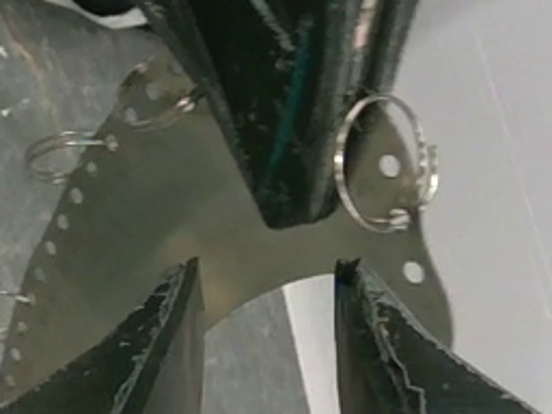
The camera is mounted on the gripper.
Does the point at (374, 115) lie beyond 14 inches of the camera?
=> no
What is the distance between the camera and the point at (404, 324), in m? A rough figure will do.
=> 0.11 metres
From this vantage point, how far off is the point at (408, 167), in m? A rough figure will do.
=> 0.16 metres
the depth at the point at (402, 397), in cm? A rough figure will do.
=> 9 centimetres
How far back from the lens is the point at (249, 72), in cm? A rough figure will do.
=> 16 centimetres
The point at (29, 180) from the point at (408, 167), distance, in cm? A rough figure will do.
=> 50 centimetres
